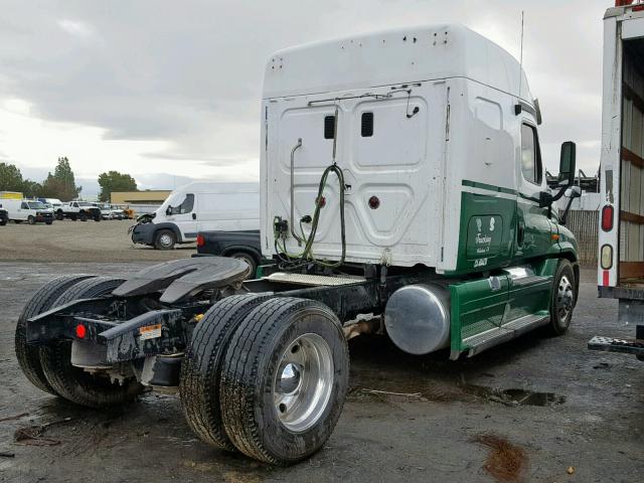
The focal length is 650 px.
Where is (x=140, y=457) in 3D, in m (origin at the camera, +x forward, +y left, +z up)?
(4.14, 1.15, -1.37)

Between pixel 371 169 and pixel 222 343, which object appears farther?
pixel 371 169

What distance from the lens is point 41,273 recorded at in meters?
15.1

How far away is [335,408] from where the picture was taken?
4355 millimetres

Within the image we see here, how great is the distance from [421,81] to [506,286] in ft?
7.65

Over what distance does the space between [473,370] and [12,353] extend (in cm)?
481

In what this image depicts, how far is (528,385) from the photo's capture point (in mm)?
5977

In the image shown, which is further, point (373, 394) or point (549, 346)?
point (549, 346)

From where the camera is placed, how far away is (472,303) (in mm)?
6059

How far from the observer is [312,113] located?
21.7ft

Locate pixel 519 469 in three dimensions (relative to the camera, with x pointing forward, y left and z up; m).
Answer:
(4.01, -1.21, -1.40)

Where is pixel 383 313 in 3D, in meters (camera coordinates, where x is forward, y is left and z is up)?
(6.20, -0.59, -0.68)

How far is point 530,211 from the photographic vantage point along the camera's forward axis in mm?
7434

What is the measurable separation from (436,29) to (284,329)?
11.0ft

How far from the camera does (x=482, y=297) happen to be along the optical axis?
626cm

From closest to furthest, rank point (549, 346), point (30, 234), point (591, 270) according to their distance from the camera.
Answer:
1. point (549, 346)
2. point (591, 270)
3. point (30, 234)

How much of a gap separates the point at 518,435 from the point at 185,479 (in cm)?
233

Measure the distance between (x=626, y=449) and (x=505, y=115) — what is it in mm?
3544

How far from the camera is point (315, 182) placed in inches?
262

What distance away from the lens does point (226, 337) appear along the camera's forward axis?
12.8ft

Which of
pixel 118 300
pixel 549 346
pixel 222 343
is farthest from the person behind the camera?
pixel 549 346

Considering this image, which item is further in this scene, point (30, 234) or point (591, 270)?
point (30, 234)

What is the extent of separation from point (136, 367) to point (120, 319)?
691mm
